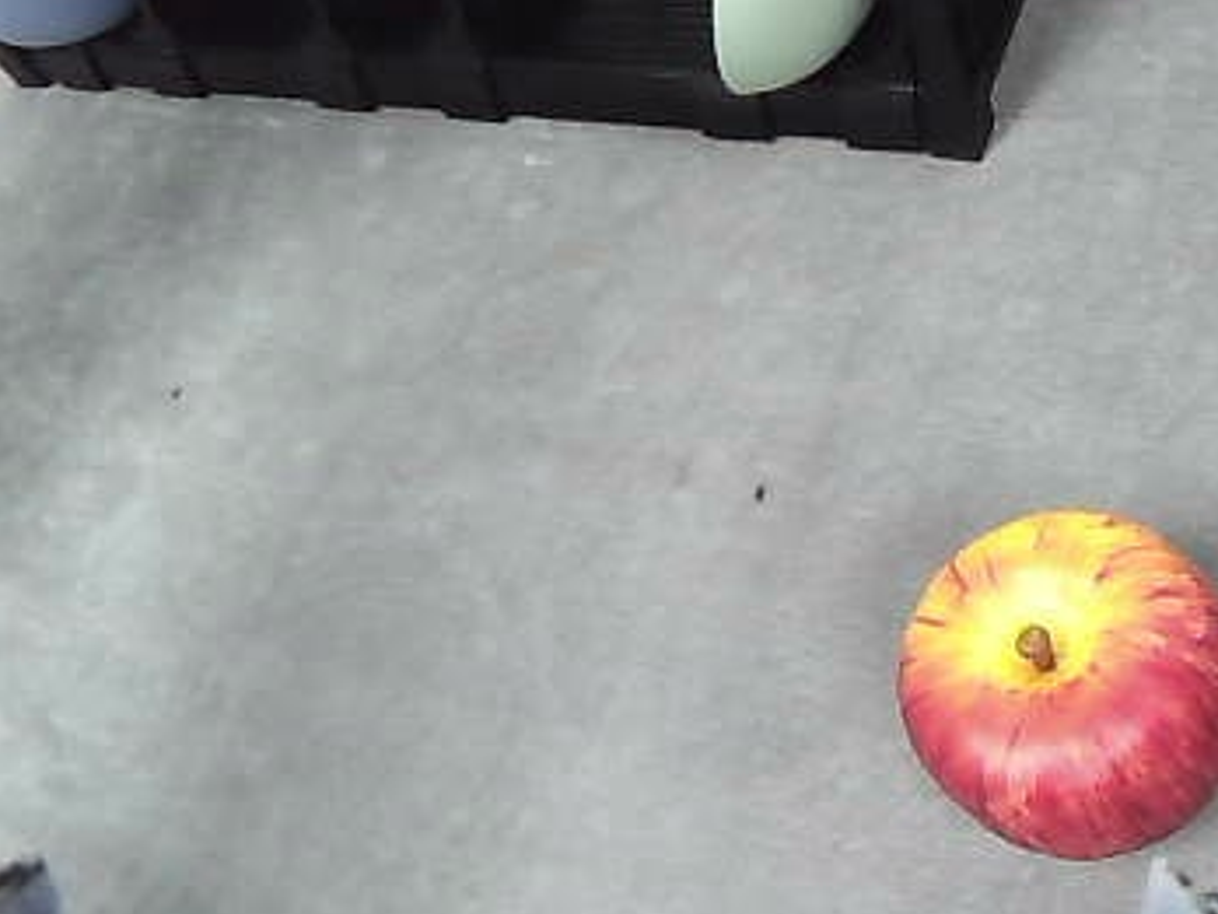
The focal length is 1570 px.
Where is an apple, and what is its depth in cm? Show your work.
Location: (1072, 677)
Endpoints: (952, 560), (1199, 807)
Span in the image = sqrt((1199 - 952)**2 + (807 - 560)**2) = 349 px
Real span ~ 7.2 cm
Depth = focal length * real span / span in the image = 1570 * 7.2 / 349 = 32.4 cm
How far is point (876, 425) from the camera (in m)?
0.43
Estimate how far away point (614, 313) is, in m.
0.48
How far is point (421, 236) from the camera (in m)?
0.52
